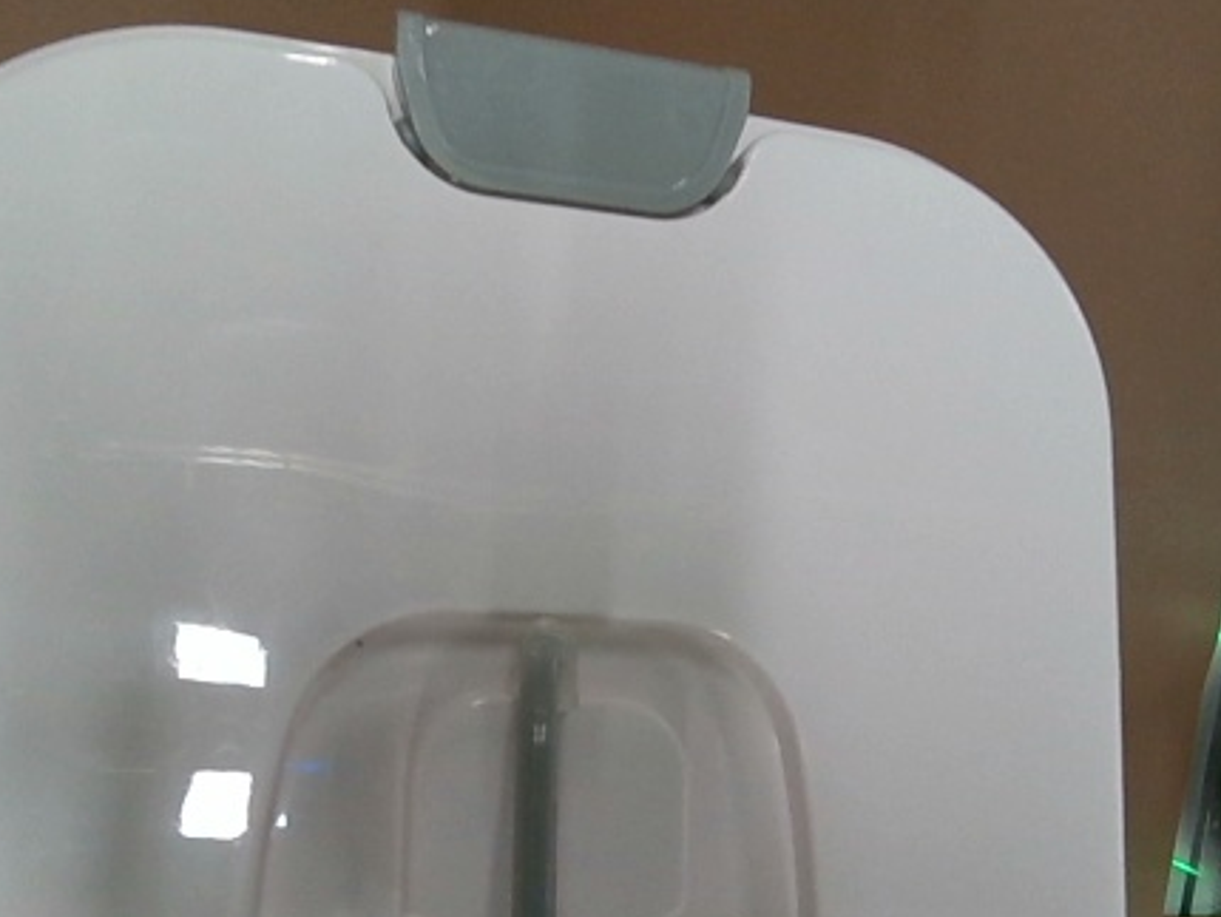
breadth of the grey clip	2.3cm
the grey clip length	5.5cm
